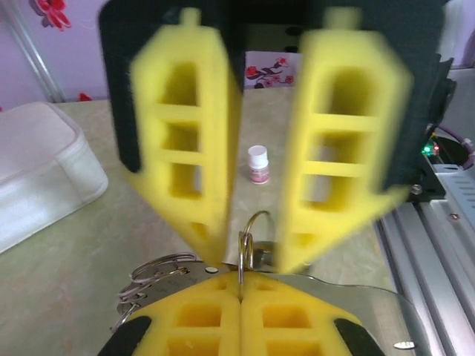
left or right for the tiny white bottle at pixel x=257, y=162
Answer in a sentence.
For alignment with the tiny white bottle at pixel x=257, y=162, the direction of travel is right.
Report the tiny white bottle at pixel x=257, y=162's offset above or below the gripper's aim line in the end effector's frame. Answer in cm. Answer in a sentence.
The up/down offset of the tiny white bottle at pixel x=257, y=162 from the tool axis, in the gripper's own frame, is 10cm down.
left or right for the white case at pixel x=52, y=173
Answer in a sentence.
For alignment with the white case at pixel x=52, y=173, the direction of travel is left.
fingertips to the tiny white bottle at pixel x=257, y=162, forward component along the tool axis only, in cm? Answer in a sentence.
The approach depth from the fingertips to the tiny white bottle at pixel x=257, y=162 is about 29cm.
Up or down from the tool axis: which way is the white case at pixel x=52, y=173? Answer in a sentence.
In the tool frame, pointing straight at the white case at pixel x=52, y=173 requires the gripper to move down.
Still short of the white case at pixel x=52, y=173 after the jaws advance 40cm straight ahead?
No.
